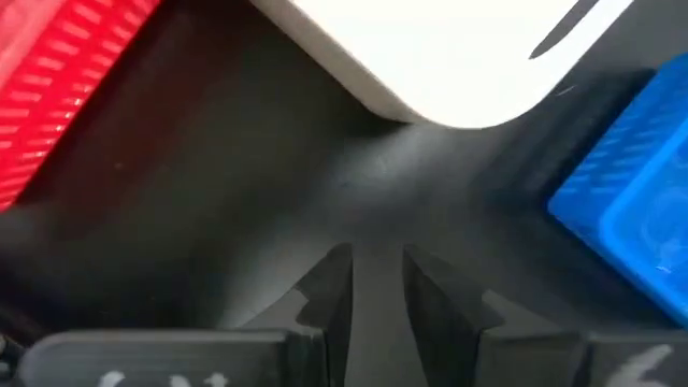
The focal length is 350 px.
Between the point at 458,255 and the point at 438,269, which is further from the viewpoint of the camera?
the point at 458,255

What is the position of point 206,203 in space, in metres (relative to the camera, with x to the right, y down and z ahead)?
(-0.068, 0.003, 0.168)

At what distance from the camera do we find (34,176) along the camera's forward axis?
0.162 metres

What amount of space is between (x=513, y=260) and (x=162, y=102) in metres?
0.189

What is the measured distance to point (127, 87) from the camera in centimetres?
15.9

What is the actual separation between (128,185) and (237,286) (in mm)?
71

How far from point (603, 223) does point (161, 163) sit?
0.188m

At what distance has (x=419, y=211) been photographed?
17.4cm

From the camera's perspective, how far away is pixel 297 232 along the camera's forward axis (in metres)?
0.172

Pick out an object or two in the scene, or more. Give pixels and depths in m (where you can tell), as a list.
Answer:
- red basket (63,87): 0.140 m
- blue basket (634,225): 0.177 m
- white basket (452,54)

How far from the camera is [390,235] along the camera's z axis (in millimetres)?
175

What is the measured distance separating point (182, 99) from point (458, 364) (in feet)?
0.515

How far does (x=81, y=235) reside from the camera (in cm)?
16.7

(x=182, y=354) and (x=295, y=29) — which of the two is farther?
(x=295, y=29)

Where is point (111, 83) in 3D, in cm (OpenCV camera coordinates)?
(-10.8, -5.2, 15.8)

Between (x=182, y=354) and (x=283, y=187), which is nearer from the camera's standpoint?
(x=182, y=354)

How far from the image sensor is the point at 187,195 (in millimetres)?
167

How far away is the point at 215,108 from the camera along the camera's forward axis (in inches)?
6.39
